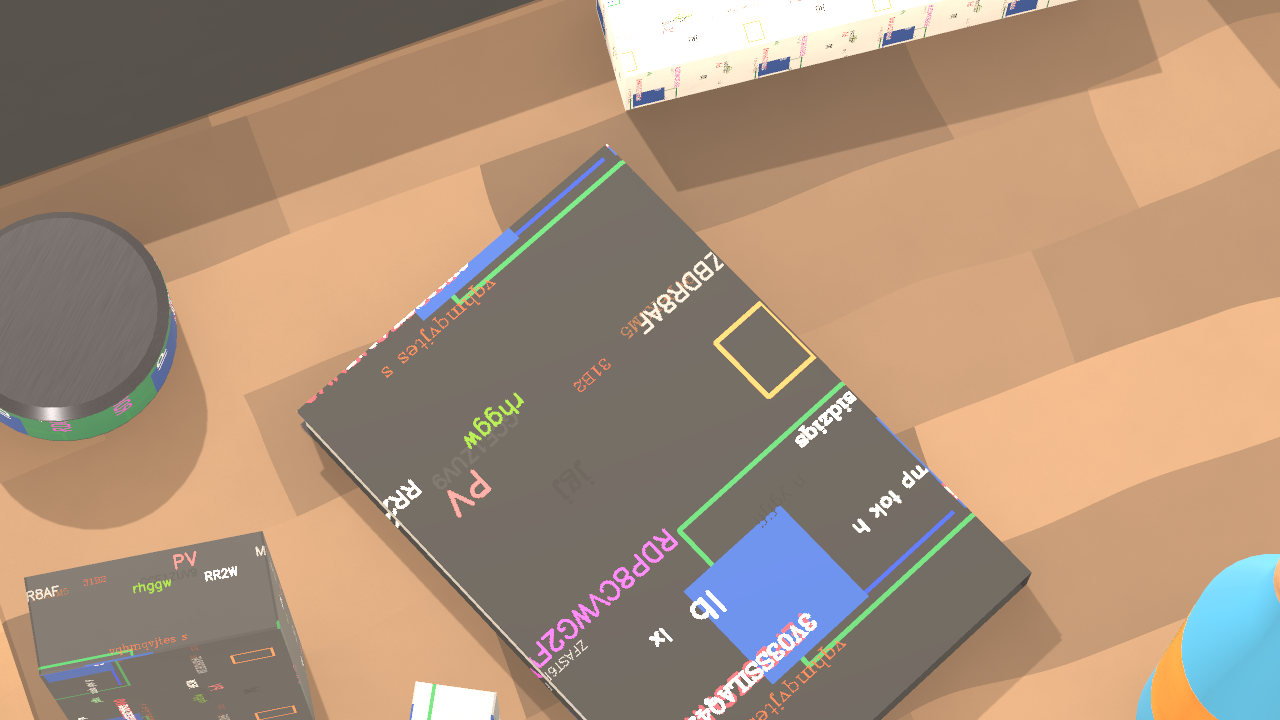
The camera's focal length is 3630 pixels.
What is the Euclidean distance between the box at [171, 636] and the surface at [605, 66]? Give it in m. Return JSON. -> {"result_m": 0.35}
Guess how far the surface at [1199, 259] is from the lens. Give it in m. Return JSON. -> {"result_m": 1.44}
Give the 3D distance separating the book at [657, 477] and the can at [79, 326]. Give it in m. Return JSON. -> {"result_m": 0.23}
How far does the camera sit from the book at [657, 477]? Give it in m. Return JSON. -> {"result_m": 1.39}
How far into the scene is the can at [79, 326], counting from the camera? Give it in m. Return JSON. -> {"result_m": 1.39}
